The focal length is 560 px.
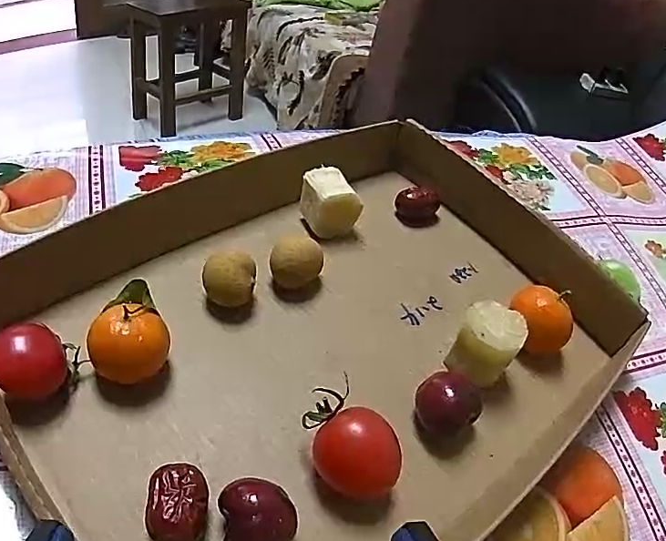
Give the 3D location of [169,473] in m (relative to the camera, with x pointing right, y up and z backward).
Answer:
(-0.057, -0.070, -0.180)

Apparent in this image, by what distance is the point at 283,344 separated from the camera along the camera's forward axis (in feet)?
0.836

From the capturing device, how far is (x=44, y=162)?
333 millimetres

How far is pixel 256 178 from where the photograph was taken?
31.0 centimetres

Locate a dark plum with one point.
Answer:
[257, 515]

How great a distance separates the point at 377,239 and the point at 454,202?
0.071 m

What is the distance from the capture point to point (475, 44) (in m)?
1.356

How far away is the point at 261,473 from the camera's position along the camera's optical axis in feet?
0.673

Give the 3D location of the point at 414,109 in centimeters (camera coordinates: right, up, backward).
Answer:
(22.9, 43.6, -146.6)

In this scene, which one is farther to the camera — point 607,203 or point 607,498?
point 607,203

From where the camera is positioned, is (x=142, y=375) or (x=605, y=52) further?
(x=605, y=52)

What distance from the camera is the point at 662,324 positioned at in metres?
0.339

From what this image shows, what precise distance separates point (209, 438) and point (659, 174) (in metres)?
0.491

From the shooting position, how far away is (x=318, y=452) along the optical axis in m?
0.198

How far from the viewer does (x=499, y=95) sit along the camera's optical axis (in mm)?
1332

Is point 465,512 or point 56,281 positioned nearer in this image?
point 465,512

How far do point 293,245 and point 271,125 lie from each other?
6.105 feet

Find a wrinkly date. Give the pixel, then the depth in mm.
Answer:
(175,504), 171 mm

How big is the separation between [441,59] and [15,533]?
4.677 feet
